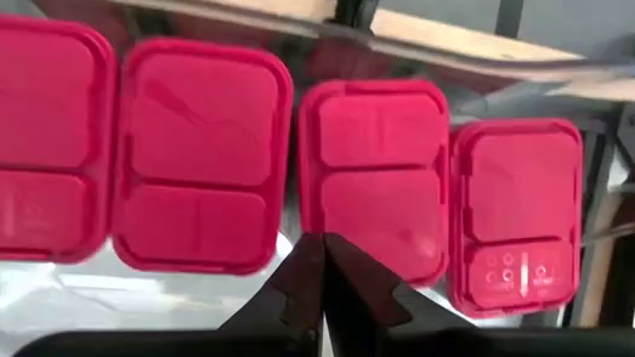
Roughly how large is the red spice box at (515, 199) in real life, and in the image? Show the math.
Physical size ≈ 6.6 cm
Opposite edges: (513, 313), (517, 120)
Size in the image = √((517 − 513)² + (313 − 120)²) = 193 px
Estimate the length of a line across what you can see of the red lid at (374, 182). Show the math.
Physical size ≈ 4.7 cm
Opposite edges: (299, 182), (444, 182)
Size in the image = 444 − 299 = 145 px
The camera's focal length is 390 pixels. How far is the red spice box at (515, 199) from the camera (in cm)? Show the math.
Depth = focal length × physical size ÷ size in the image = 390 × 6.6 ÷ 193 = 13.3 cm
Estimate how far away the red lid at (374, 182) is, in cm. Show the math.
Depth = focal length × physical size ÷ size in the image = 390 × 4.7 ÷ 145 = 12.6 cm
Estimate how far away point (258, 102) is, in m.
0.114
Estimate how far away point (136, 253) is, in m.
0.112
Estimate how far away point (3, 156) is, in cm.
10.4
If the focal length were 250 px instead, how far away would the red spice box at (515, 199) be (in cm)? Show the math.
Depth = focal length × physical size ÷ size in the image = 250 × 6.6 ÷ 193 = 8.5 cm
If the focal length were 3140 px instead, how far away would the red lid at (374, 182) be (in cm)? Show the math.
Depth = focal length × physical size ÷ size in the image = 3140 × 4.7 ÷ 145 = 101.8 cm
